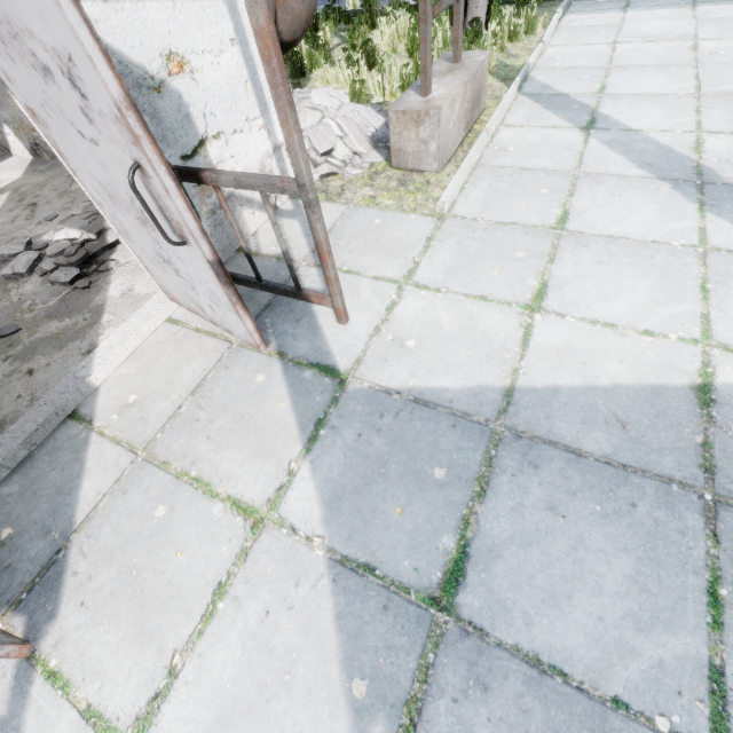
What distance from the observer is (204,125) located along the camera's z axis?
299 cm

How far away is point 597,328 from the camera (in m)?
2.46

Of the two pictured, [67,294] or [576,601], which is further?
[67,294]

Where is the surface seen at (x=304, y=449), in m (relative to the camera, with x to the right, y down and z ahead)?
(-0.38, 0.50, 2.22)

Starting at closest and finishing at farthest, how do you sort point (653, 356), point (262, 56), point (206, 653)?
point (262, 56) → point (206, 653) → point (653, 356)

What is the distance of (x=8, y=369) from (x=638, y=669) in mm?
4324

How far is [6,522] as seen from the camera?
2.21 meters

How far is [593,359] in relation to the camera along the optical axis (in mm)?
2318

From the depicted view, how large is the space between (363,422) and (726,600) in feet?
5.94

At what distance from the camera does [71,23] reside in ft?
4.05

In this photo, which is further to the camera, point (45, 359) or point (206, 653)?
point (45, 359)

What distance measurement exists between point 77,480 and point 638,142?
5.74 metres

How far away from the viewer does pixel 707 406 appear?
2.04 metres

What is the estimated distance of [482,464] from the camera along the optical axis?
79.4 inches

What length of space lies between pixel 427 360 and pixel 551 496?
108 cm

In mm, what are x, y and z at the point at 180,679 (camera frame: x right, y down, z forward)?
(-828, 1394, 1631)

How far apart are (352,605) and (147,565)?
1126 mm

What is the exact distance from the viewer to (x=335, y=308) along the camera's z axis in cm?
270

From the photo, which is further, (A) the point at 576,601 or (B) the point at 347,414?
(B) the point at 347,414

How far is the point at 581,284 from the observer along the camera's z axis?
2.71 meters

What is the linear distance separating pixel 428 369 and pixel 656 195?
2.74 meters

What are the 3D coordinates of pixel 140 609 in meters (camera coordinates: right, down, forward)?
(-1.12, 1.21, 1.82)

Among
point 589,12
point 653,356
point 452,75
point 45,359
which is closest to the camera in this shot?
point 653,356
